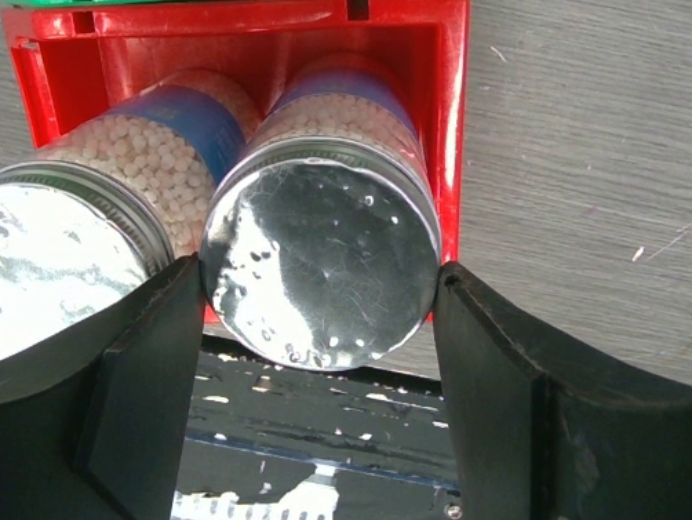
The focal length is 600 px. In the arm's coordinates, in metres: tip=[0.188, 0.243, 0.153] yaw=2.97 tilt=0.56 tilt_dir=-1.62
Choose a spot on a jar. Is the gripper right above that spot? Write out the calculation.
Jar: at (320, 242)
Spot straight below the gripper: (315, 272)
Error right in the image ≈ 0.003 m
Error up in the image ≈ 0.014 m
Image right, in the arm's axes = (cos(yaw), sin(yaw)) = (cos(2.97), sin(2.97)) = (-0.985, 0.171)
Image up, in the arm's axes = (-sin(yaw), cos(yaw)) = (-0.171, -0.985)
Move = error right * image right + error up * image up = 0.003 * (-0.985, 0.171) + 0.014 * (-0.171, -0.985) = (-0.005, -0.013) m
New position = tip + move = (0.188, 0.243) + (-0.005, -0.013) = (0.183, 0.230) m
Distance to move = sqrt((-0.005)^2 + (-0.013)^2) = 0.014 m
Lined up (within 0.02 m)? 0.014 < 0.02, so yes
